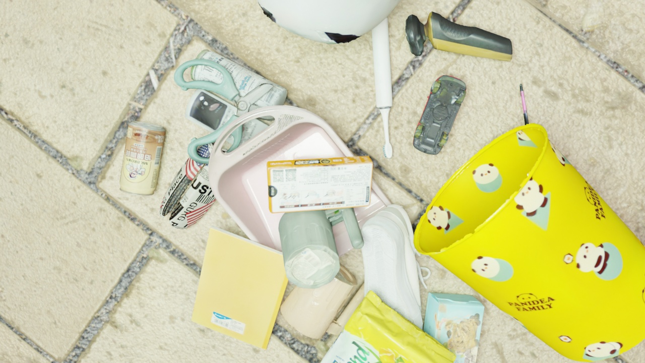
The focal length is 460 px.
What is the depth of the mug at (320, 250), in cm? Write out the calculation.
Edges: (280, 243), (363, 243)
Physical span parallel to the image plane ≈ 12.1 cm
Apparent span = 363 - 280 = 83 px
Depth = focal length × physical span / apparent span = 460 × 12.1 / 83 = 67.1 cm
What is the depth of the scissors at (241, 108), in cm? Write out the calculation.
Edges: (207, 59), (207, 163)
Physical span parallel to the image plane ≈ 15.9 cm
Apparent span = 163 - 59 = 104 px
Depth = focal length × physical span / apparent span = 460 × 15.9 / 104 = 70.3 cm
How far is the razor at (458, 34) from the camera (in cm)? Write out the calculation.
Edges: (406, 36), (511, 42)
Physical span parallel to the image plane ≈ 15.8 cm
Apparent span = √((511 - 406)² + (42 - 36)²) = 105 px
Depth = focal length × physical span / apparent span = 460 × 15.8 / 105 = 69.2 cm
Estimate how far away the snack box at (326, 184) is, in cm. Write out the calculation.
Edges: (267, 187), (372, 181)
Physical span parallel to the image plane ≈ 15.3 cm
Apparent span = √((372 - 267)² + (187 - 181)²) = 105 px
Depth = focal length × physical span / apparent span = 460 × 15.3 / 105 = 67.0 cm
